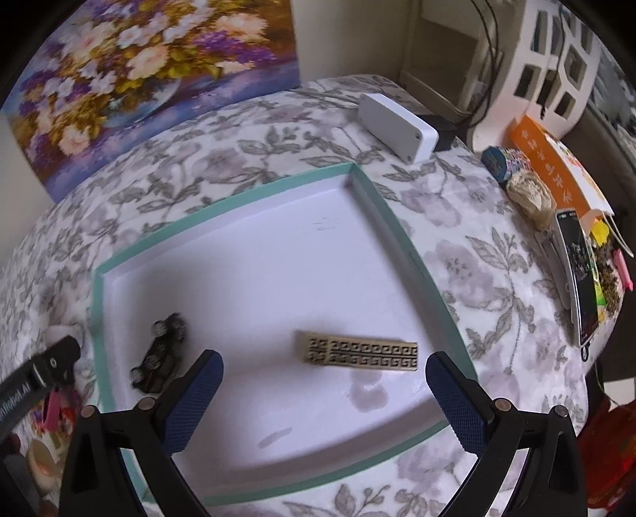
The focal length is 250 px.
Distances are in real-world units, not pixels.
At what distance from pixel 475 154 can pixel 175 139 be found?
18.17 inches

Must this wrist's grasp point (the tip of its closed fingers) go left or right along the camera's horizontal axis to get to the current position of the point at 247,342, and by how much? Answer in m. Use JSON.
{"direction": "left", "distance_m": 0.059}

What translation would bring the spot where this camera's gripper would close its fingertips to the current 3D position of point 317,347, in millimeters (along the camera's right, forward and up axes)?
(-4, 33, -9)

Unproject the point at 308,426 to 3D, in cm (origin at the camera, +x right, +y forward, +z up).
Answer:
(-1.0, 15.5, -10.6)

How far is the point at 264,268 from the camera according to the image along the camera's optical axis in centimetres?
20.1

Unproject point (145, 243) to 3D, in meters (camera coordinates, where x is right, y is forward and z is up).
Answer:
(-0.168, 0.187, 0.035)

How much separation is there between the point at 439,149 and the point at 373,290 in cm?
22.6

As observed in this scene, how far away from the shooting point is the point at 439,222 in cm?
22.2

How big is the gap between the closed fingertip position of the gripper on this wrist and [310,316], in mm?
58

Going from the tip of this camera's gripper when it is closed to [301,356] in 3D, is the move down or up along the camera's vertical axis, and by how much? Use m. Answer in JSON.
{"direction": "down", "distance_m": 0.019}

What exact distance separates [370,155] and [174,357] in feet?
0.936

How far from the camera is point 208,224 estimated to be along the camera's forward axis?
0.206 metres

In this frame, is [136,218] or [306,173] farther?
[136,218]

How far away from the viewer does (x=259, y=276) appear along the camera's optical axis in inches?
7.80

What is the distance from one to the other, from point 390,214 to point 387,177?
7.8 cm

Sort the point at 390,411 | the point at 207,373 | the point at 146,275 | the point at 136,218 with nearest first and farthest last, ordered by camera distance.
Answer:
the point at 207,373, the point at 390,411, the point at 146,275, the point at 136,218

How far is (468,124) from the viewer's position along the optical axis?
0.852 feet

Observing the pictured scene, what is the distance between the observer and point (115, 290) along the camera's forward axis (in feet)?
0.635

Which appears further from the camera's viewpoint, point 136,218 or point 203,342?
point 136,218

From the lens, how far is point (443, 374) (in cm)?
8.6

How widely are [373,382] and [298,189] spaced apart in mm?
177

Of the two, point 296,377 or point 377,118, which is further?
point 377,118

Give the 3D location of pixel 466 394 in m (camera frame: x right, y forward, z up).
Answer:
(0.051, 0.069, -0.040)

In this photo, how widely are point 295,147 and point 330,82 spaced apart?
0.747ft

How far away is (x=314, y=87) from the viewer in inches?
13.15

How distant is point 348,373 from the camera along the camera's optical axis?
169 millimetres

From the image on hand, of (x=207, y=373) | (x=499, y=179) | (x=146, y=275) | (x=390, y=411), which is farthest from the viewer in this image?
(x=499, y=179)
